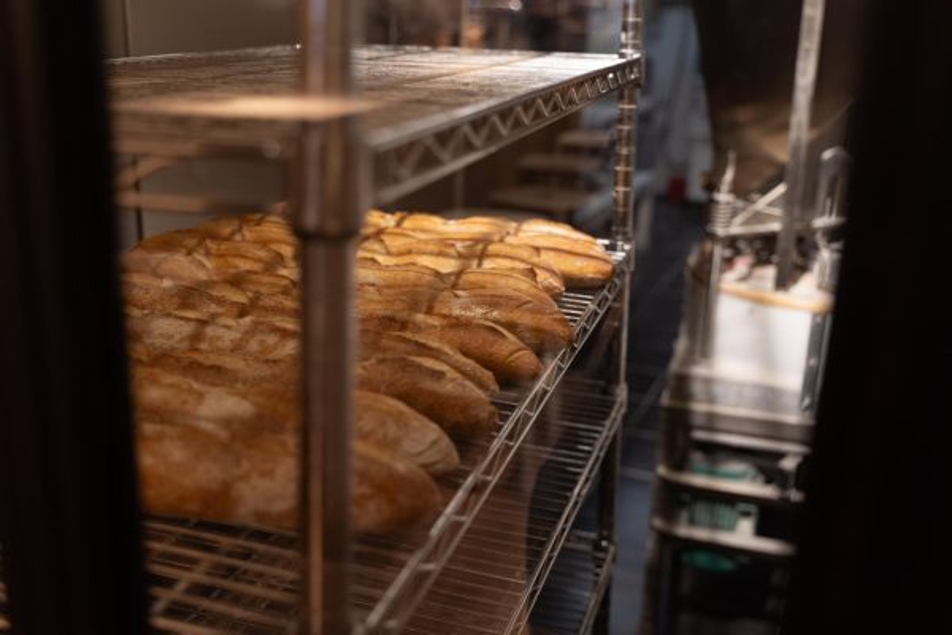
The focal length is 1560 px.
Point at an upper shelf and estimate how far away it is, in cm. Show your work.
Location: (391, 99)
Edges: (115, 99), (633, 80)
Size in the image = √((633 - 115)² + (99 - 80)²) = 518 px
True size ≈ 70.0 cm
Depth = focal length × true size / size in the image = 1560 × 70.0 / 518 = 210.8 cm
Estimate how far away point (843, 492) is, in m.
1.64
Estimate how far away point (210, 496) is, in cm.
202.5
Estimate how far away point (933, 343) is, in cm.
160.0
